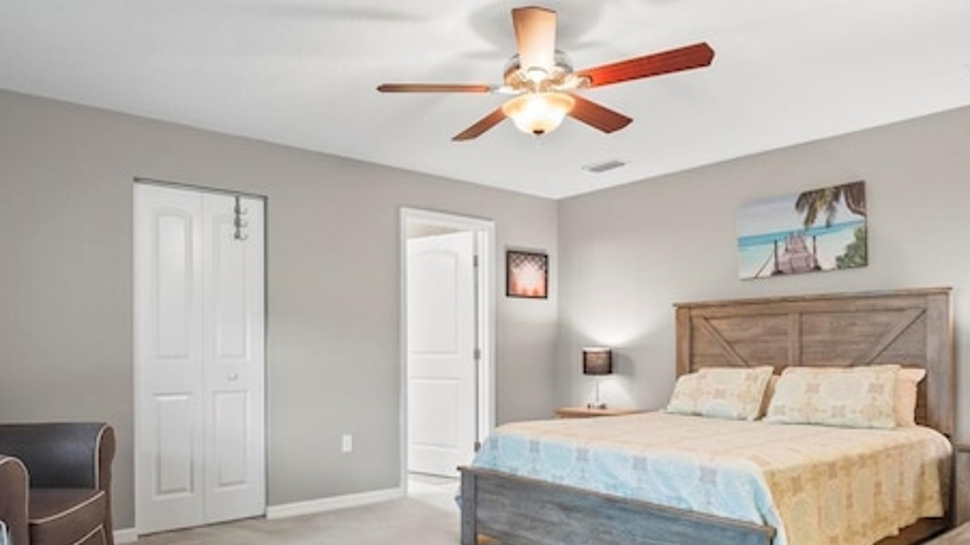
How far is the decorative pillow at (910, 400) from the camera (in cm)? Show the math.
Edge pixels: (912, 366), (906, 427)
Actual size ≈ 33.9 cm
Apparent size = sqrt((912 - 906)^2 + (427 - 366)^2) = 61 px
Focal length ≈ 690 px
Distance from the camera = focal length * actual size / apparent size = 690 * 33.9 / 61 = 383.5 cm
